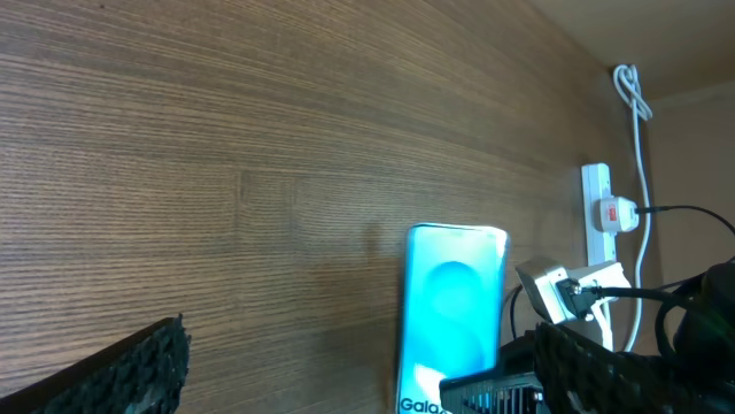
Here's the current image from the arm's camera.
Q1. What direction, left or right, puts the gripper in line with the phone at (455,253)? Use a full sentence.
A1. Aligning the TCP with the phone requires a shift to the right.

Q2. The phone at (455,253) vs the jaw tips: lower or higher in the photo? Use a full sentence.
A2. In the photo, the phone at (455,253) appears higher than the jaw tips.

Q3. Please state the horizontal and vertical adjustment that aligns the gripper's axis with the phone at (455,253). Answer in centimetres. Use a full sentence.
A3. Aligning the claw with the phone at (455,253) in the gripper frame takes 6.1 cm right and 6.8 cm down.

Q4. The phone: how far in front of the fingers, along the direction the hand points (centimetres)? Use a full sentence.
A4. Along the gripper's pointing direction, the phone lies ahead of the fingertips by 14.6 cm.

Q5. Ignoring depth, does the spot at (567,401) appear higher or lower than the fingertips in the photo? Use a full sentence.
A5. The spot at (567,401) is lower in the photo.

